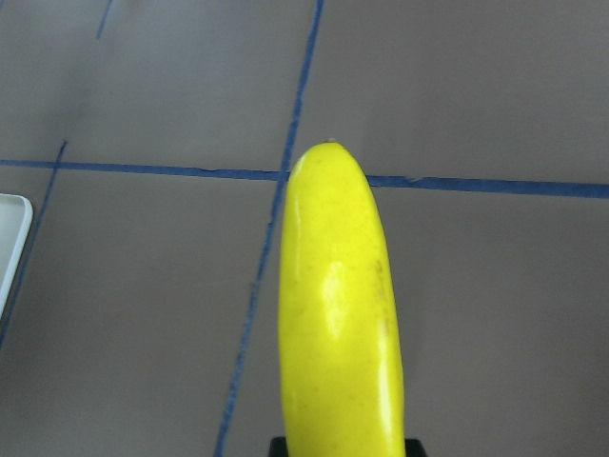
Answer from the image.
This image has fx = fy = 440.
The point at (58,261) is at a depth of 58.2cm.
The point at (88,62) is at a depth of 67.5cm.
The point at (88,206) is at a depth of 58.0cm.
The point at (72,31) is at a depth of 72.5cm.
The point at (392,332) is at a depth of 13.5cm.
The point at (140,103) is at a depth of 58.1cm.
